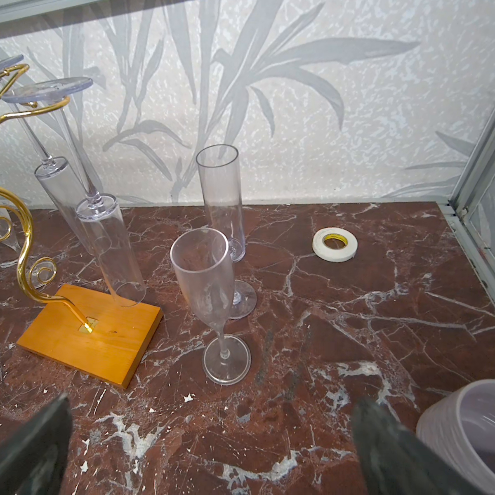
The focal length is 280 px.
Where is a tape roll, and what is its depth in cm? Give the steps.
Pixel: (335, 255)
Edge pixels: (312, 244), (357, 244)
Span in the image = 357 − 312 = 45 px
Actual span ≈ 7.6 cm
Depth = focal length × actual span ÷ span in the image = 280 × 7.6 ÷ 45 = 47.3 cm
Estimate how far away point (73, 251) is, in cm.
62.3
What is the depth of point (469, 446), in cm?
22.5
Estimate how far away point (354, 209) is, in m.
0.561
